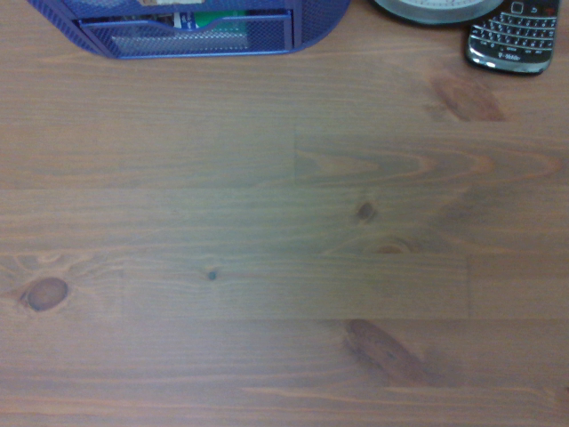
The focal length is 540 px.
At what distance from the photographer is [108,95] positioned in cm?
38.7

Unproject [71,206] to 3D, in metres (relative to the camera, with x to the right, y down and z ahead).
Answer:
(-0.152, -0.001, 0.385)

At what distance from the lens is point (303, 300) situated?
382mm

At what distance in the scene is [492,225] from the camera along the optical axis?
1.257 feet

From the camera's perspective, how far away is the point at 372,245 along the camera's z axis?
1.257 feet

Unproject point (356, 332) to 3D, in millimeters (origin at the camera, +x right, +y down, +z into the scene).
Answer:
(50, 87, 381)

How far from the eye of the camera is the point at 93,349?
1.252 feet

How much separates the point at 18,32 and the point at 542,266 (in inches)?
16.05

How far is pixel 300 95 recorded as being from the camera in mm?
387

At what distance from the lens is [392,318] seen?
38.1 centimetres

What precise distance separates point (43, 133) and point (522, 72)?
0.341 meters

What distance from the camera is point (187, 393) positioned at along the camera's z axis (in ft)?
1.248

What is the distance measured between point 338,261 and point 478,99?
0.502ft

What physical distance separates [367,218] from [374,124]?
68mm

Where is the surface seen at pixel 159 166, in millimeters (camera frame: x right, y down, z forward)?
(-90, -30, 385)

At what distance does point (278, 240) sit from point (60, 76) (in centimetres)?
19.5

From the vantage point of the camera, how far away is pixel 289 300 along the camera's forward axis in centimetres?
38.2

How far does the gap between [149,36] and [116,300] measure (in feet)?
0.600
